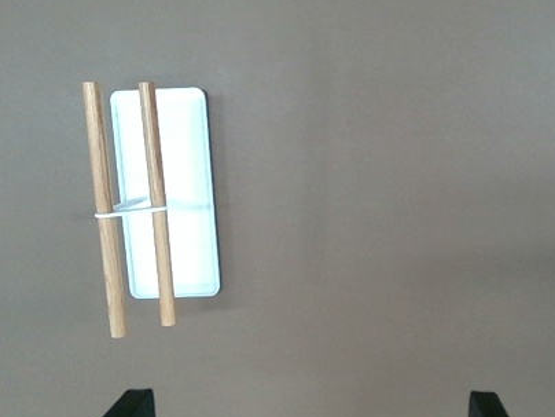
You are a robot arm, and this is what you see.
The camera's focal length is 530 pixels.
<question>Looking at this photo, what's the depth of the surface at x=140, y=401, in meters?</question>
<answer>Roughly 0.149 metres.</answer>
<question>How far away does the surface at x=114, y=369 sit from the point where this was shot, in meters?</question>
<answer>Roughly 0.682 metres.</answer>
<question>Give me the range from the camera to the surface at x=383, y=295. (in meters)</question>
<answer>Roughly 0.627 metres.</answer>
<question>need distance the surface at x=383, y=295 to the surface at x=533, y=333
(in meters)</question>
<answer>Roughly 0.191 metres.</answer>
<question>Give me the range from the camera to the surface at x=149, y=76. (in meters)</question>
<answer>Roughly 0.626 metres.</answer>
